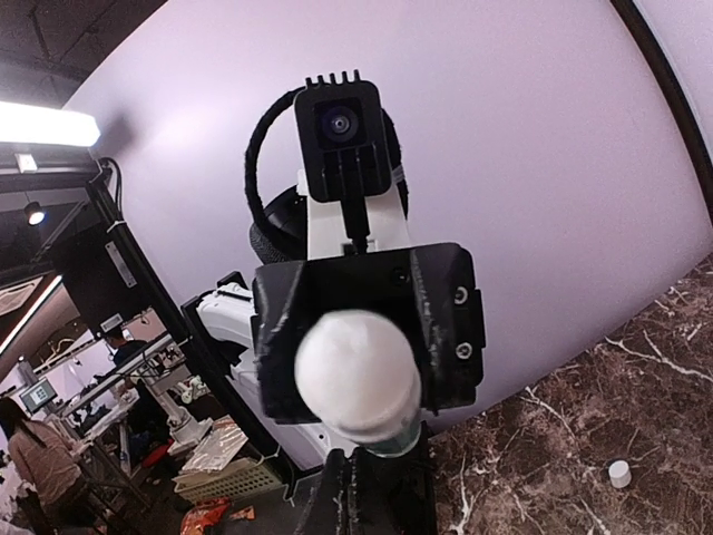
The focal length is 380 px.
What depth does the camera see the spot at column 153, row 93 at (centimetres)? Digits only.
57.4
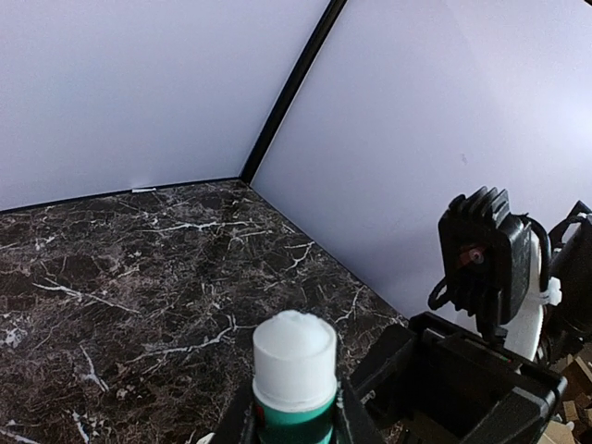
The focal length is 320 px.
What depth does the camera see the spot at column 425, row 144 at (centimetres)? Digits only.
70.5
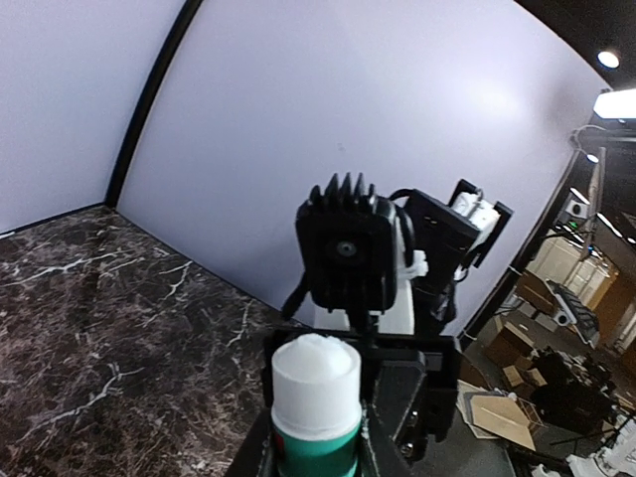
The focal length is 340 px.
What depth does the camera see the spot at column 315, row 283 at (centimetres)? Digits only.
13.7
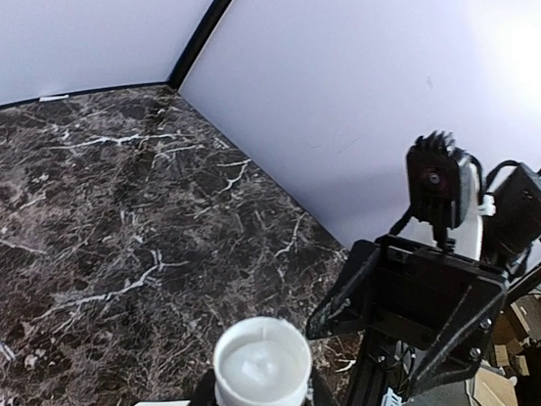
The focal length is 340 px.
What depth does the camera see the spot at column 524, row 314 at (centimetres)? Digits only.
297.8
